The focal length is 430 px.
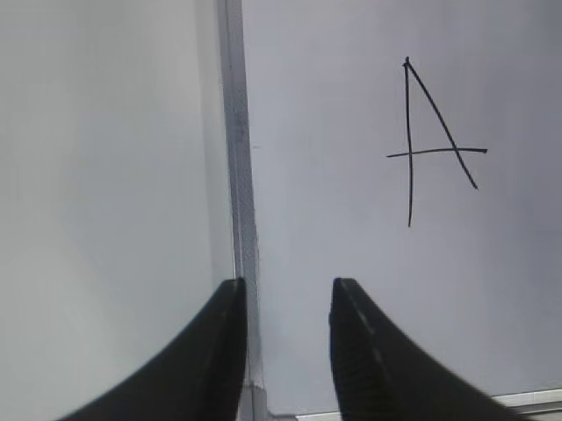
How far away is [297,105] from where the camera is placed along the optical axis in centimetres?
32.9

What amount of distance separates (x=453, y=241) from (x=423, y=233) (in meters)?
0.024

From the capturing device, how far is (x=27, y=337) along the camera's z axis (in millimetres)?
332

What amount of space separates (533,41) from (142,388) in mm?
363

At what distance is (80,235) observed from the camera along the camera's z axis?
0.330 m

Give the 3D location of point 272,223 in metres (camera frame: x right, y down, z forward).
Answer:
(-0.009, 0.019, 0.332)

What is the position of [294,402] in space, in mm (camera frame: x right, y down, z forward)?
(8, 159, 337)

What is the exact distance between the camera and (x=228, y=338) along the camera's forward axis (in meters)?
0.091

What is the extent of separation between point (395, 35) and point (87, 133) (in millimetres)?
243

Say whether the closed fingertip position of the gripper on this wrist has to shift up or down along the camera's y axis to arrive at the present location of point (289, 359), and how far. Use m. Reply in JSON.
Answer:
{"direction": "down", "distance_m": 0.093}

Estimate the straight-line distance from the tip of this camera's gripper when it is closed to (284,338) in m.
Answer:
0.229

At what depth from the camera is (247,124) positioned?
0.329 m

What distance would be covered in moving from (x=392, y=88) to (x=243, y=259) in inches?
6.82

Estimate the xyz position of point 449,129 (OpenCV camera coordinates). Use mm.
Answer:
(126, -52, 330)

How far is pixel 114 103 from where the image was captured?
1.071 feet

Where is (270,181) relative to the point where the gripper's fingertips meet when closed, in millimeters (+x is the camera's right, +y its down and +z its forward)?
(-13, -45, 210)

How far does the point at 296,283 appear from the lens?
334 millimetres

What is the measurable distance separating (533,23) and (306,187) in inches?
8.23

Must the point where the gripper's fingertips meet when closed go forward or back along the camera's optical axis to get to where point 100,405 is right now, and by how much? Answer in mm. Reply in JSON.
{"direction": "back", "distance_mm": 55}

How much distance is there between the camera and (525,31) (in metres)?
0.325

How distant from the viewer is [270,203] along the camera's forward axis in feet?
1.086

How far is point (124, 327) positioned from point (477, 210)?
286 mm
